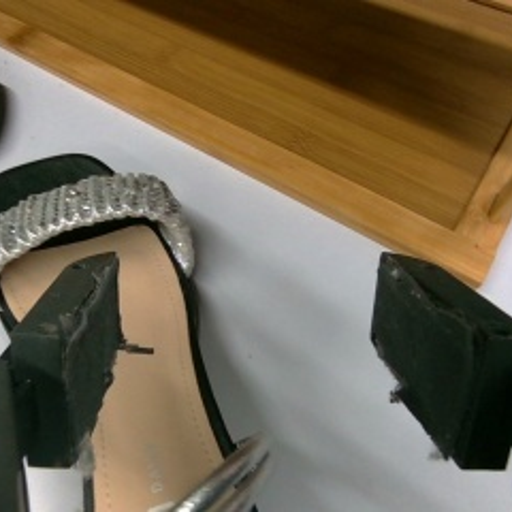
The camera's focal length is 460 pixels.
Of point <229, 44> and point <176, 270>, point <176, 270> is higher.
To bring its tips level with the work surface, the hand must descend 0.102 metres.
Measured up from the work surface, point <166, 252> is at 0.020 metres.
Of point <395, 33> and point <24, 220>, point <395, 33> is lower.
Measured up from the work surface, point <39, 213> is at 0.049 metres.
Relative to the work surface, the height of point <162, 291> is 0.024 metres.
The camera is 0.205 metres above the work surface.
